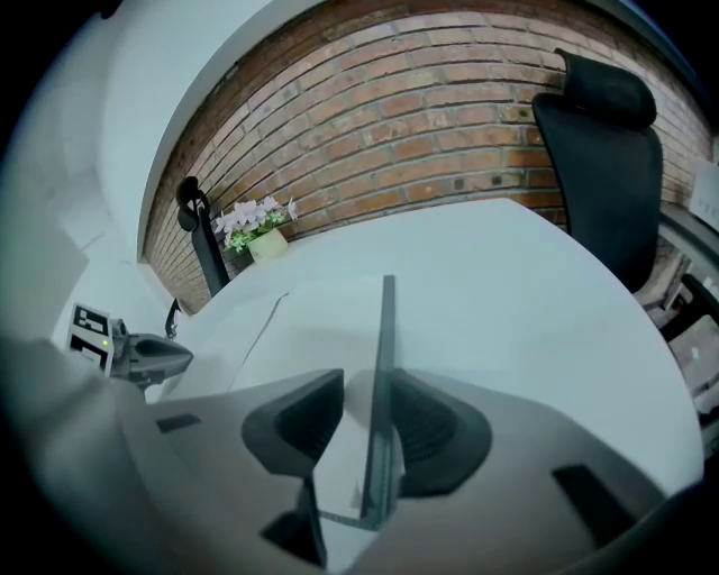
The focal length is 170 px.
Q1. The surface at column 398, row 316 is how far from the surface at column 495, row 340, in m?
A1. roughly 0.087 m

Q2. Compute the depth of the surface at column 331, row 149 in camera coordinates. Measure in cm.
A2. roughly 40.0 cm

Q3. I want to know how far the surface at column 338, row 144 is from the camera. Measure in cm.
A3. roughly 38.7 cm

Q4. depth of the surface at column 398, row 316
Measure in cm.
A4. roughly 15.2 cm

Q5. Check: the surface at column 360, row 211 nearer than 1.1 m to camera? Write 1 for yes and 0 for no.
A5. 1

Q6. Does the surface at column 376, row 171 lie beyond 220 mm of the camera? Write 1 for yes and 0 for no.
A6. 1

